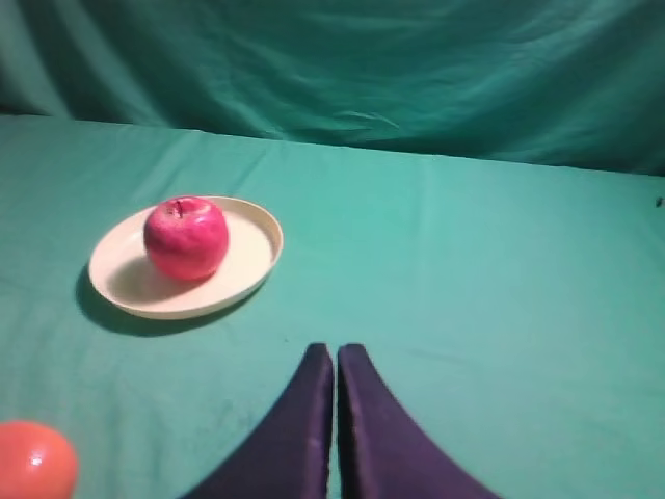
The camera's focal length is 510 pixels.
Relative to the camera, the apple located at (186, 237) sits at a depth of 0.46 metres.
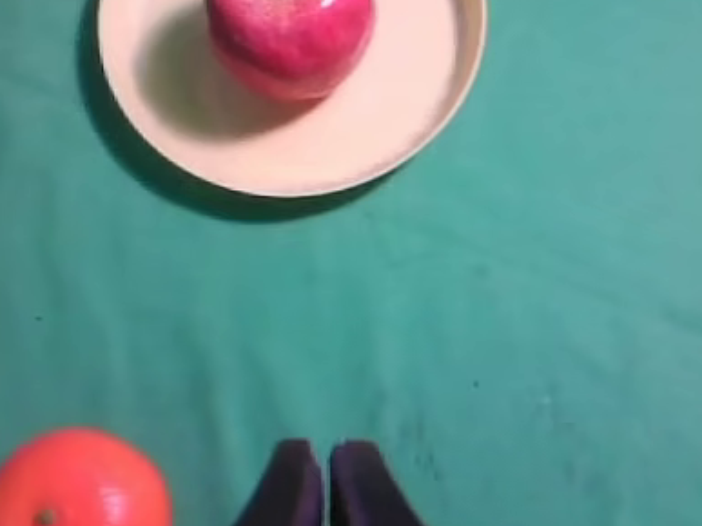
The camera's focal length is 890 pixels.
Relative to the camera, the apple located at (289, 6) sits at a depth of 0.36 metres.
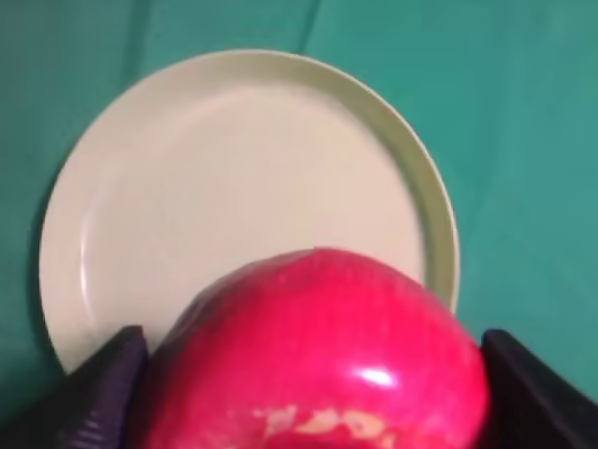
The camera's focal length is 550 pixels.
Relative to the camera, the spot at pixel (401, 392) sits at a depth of 0.08 metres.
